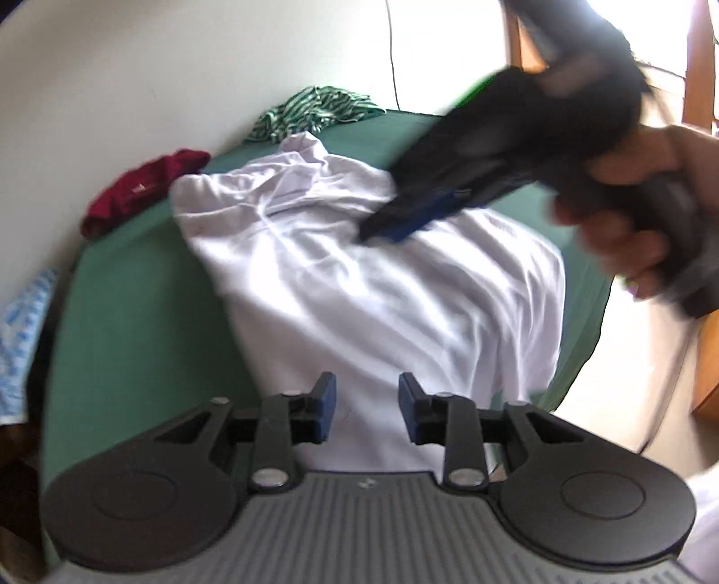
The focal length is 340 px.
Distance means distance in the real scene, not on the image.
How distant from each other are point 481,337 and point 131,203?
0.65 meters

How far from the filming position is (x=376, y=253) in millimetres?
284

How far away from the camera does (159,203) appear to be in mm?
536

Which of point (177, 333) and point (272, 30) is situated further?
point (272, 30)

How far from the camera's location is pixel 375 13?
74.1 centimetres

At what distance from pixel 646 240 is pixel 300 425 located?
0.16 meters

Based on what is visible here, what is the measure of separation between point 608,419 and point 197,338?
3.721ft

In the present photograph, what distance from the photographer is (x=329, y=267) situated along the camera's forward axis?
0.28 m

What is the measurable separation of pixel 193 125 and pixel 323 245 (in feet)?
2.10

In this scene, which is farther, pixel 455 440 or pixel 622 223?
pixel 622 223

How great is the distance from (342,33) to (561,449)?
104.6 centimetres

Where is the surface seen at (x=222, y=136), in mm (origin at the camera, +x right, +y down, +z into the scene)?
(-369, -412, 713)

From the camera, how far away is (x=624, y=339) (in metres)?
1.02

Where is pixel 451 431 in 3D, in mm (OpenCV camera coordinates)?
(21, 34, 81)

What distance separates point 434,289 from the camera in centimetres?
23.7

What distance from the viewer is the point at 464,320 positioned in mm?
211

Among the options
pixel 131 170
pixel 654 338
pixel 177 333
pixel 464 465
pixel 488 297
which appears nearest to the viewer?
pixel 464 465

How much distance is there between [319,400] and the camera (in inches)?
4.17

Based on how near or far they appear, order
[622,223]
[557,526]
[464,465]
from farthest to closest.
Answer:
1. [622,223]
2. [464,465]
3. [557,526]

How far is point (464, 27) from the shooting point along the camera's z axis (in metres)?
0.93

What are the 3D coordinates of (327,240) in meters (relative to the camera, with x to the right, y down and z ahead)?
(-0.039, -0.057, 0.310)

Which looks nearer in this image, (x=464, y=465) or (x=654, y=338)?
(x=464, y=465)

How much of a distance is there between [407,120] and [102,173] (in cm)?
71.5
